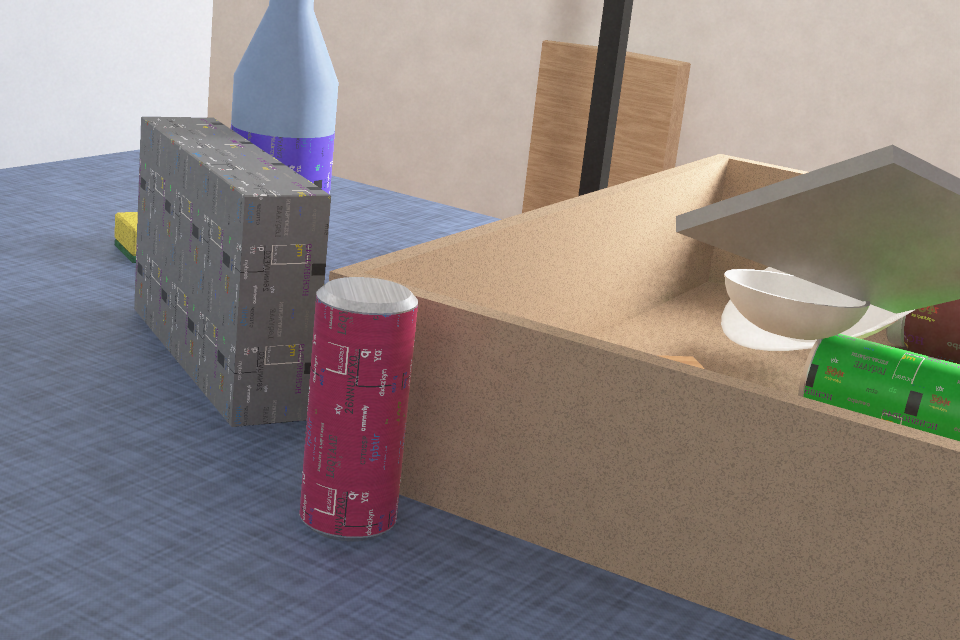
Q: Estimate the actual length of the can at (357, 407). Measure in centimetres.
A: 14.0
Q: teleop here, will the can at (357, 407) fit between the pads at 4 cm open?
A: No.
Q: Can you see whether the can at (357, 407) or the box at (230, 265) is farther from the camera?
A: box
